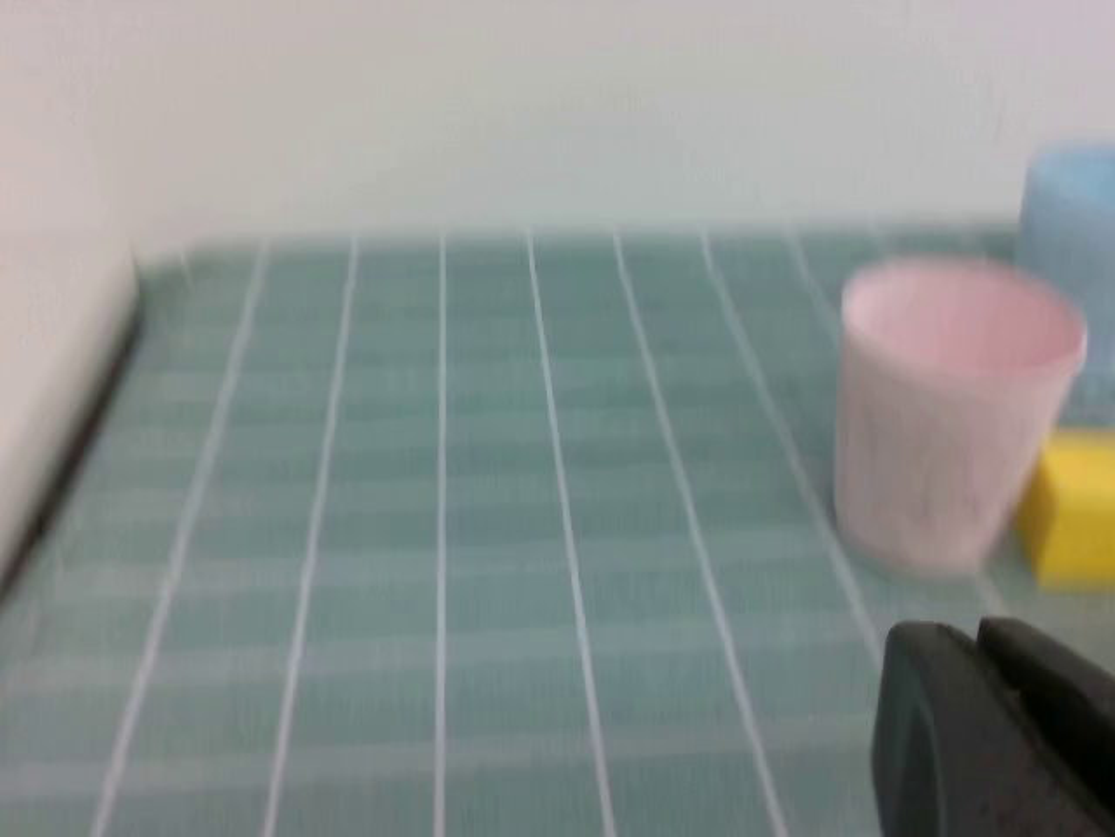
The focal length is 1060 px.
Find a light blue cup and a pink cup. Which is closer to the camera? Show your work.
Light blue cup: pixel (1067, 227), depth ~ 45.2 cm
Pink cup: pixel (962, 356), depth ~ 39.2 cm
Compare the depths: 39.2 < 45.2
Closer: pink cup
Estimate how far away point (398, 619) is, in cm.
35.7
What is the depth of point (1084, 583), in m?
0.376
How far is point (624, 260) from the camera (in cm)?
56.9
